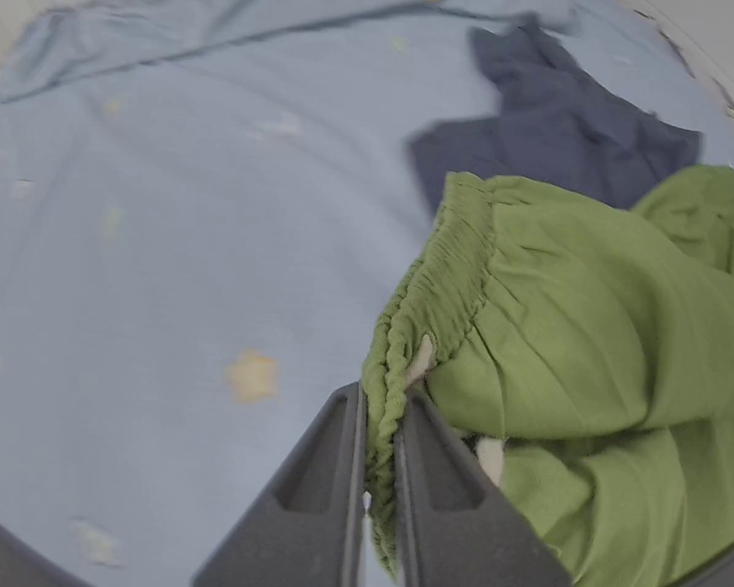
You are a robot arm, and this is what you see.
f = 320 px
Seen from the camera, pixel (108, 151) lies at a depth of thirty-one centimetres.
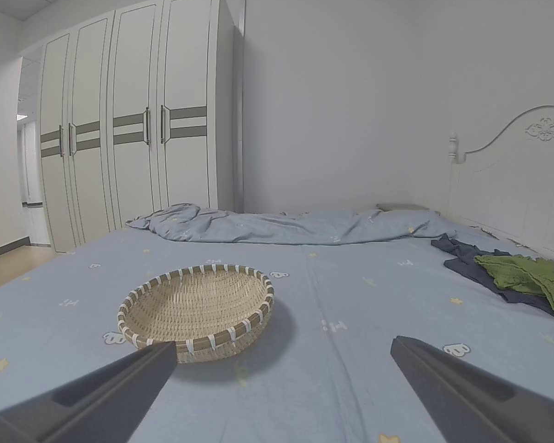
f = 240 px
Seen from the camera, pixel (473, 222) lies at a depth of one hundred thirteen centimetres.
